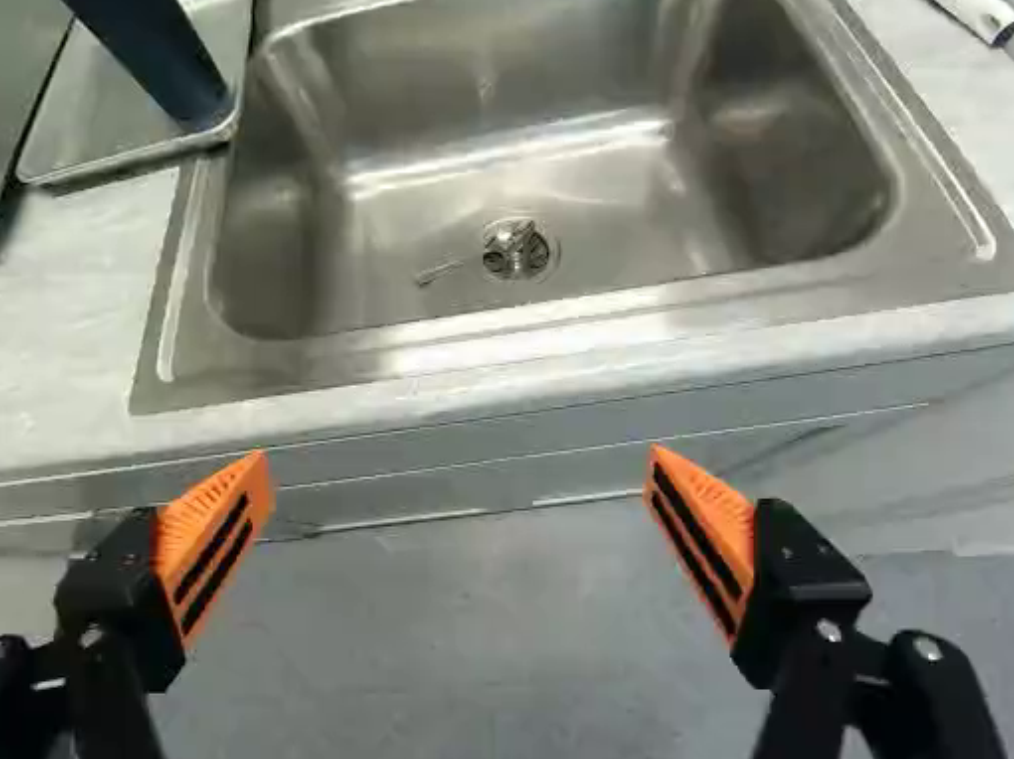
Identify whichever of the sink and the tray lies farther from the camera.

The sink

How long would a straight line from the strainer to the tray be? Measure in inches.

19.6 in

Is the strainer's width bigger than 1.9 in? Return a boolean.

True

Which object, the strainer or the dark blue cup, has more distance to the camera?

The strainer

